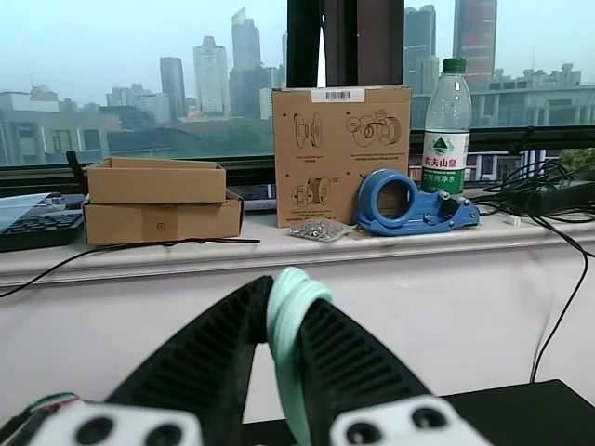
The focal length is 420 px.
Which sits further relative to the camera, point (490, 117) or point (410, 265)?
point (490, 117)

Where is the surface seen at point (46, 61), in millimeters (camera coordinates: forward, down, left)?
(596, -219, 351)

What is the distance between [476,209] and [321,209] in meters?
0.145

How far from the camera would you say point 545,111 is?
65.6 centimetres

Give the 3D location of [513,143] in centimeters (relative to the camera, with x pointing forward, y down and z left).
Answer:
(59.3, -10.3, -30.6)

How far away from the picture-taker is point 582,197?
17.25 inches

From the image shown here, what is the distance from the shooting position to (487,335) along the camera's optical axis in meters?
0.411

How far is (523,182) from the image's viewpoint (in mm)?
428

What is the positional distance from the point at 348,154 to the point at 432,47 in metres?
0.308

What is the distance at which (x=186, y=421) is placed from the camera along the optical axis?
0.073 metres

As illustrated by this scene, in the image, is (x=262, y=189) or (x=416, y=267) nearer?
(x=416, y=267)

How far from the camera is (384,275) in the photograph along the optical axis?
0.388 metres

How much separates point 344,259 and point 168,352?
293 mm

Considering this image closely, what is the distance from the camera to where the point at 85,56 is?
1.966 ft

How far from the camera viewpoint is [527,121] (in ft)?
2.156

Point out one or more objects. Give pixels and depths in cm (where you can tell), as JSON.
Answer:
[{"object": "taller carton", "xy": [341, 154], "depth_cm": 41.1}, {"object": "plastic bottle", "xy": [448, 130], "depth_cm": 41.7}, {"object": "window sill", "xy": [279, 255]}, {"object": "blue tape dispenser", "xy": [408, 203], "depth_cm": 40.8}]

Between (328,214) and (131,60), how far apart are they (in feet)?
1.285
